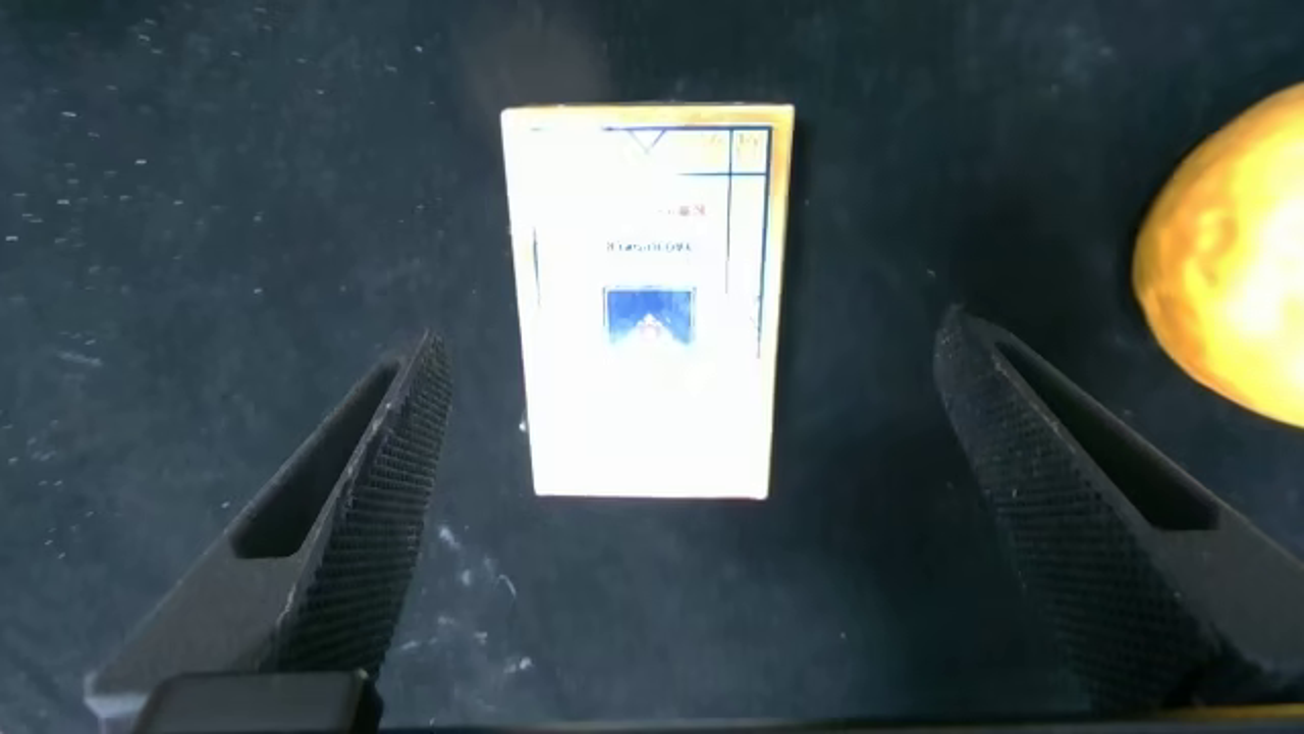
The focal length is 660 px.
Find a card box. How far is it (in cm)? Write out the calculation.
Location: (650, 302)
Opposite edges: (647, 105), (647, 496)
Apparent span = 496 - 105 = 391 px
Actual span ≈ 9.5 cm
Distance from the camera = focal length * actual span / apparent span = 660 * 9.5 / 391 = 16.0 cm
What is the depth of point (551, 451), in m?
0.168
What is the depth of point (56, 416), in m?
0.194
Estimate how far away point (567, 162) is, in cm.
14.0
